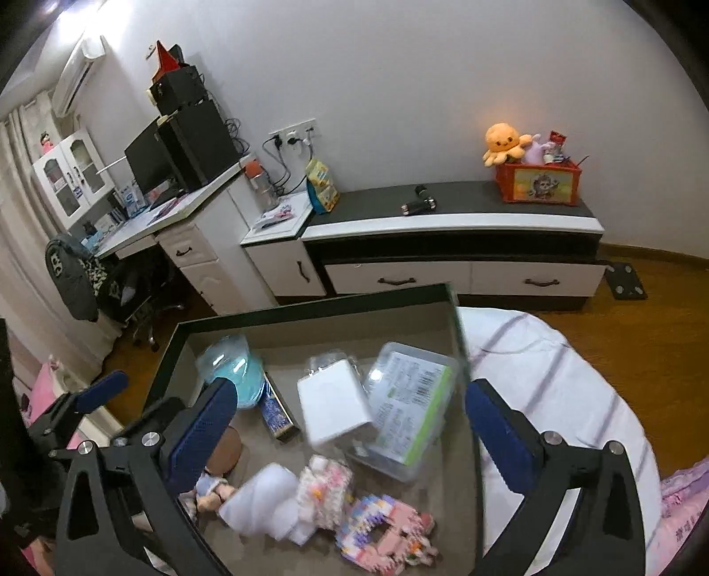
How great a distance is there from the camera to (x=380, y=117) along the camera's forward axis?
920mm

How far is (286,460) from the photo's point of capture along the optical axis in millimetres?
188

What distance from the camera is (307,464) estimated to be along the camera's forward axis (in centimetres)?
18.1

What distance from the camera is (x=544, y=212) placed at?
0.754m

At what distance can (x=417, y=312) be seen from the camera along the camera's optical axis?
21.0 centimetres

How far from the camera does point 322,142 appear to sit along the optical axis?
1064 mm

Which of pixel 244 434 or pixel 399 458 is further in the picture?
pixel 244 434

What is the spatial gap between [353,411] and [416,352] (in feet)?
0.211

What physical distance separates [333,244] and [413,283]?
1.150ft

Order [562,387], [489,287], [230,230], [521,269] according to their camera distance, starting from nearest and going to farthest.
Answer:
[562,387]
[521,269]
[489,287]
[230,230]

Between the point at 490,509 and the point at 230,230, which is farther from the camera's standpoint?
the point at 230,230

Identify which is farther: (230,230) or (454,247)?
(230,230)

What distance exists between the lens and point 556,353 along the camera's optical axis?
0.177m

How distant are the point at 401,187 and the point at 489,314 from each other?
1.031 metres

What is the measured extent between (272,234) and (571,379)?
1098 millimetres

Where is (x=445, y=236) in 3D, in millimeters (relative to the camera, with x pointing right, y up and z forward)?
(335, 233, 888)

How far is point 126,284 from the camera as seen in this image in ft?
4.333

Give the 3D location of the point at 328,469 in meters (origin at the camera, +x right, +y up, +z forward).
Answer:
(-0.012, -0.095, 0.135)

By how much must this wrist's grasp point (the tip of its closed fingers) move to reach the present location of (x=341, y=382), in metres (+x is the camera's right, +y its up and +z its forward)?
(-0.005, -0.012, 0.036)

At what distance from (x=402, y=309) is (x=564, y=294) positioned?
3.488 feet

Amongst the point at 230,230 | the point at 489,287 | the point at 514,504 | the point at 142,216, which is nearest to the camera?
the point at 514,504

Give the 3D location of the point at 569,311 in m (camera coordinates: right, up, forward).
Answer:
(0.947, -0.033, 0.894)

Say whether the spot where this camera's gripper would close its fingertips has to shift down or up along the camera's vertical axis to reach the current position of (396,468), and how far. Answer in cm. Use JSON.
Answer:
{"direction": "down", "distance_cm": 6.1}

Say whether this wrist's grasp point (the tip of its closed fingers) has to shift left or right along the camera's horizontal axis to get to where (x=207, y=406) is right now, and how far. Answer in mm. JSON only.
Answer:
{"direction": "left", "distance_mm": 51}

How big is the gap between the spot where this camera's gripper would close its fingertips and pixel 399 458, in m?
0.063

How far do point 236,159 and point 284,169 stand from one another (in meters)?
0.244

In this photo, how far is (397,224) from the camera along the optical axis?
92.0 cm
